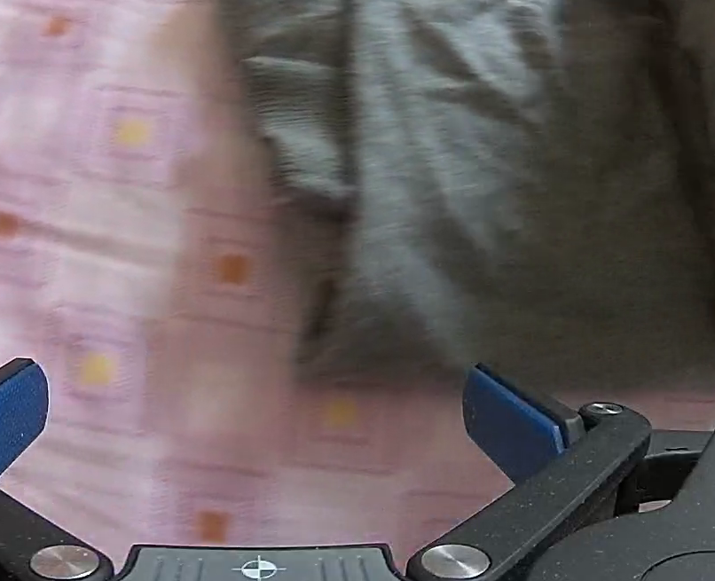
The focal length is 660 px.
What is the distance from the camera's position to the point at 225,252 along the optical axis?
0.225 m

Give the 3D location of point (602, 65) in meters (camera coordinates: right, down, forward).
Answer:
(0.117, -0.100, 0.282)

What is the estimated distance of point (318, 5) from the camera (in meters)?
0.245

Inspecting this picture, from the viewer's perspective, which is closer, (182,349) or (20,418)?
(20,418)

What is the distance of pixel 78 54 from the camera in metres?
0.230

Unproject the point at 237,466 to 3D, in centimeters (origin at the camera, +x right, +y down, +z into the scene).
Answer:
(-3.7, 5.7, 20.7)

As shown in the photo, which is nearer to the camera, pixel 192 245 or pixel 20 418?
pixel 20 418

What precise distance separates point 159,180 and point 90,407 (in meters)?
0.083

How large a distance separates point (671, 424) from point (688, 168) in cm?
11.3

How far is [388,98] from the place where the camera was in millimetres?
240

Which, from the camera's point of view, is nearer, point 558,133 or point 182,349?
point 182,349

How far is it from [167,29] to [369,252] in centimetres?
12.4

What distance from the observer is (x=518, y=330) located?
241 millimetres

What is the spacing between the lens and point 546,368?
0.789 ft

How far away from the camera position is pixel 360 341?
0.221m

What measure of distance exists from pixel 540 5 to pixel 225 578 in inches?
12.00

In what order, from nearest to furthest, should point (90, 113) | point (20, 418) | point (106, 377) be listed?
point (20, 418) → point (106, 377) → point (90, 113)

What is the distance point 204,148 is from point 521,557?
0.655ft

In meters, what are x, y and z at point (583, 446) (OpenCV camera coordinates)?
(0.033, 0.023, 0.090)

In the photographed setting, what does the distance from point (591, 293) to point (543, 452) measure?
160mm

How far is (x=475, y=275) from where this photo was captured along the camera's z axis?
0.238 meters

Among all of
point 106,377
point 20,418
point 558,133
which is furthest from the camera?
point 558,133

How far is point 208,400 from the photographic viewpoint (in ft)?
0.688
